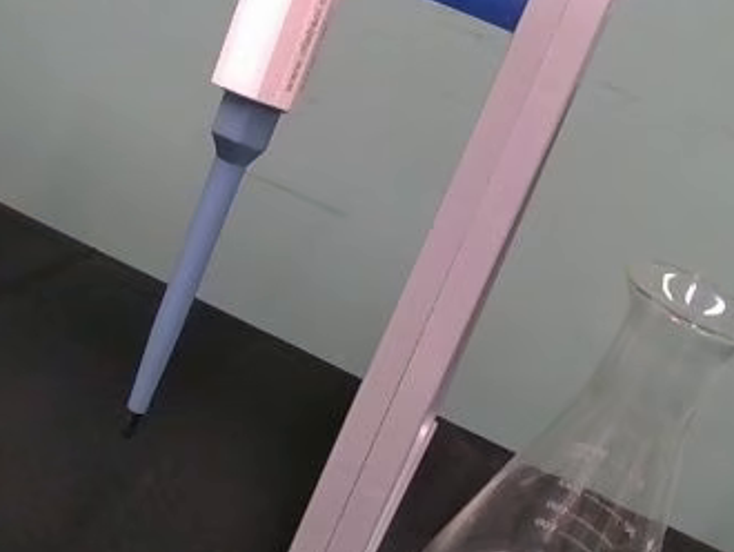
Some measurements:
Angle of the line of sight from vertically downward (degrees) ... 65°
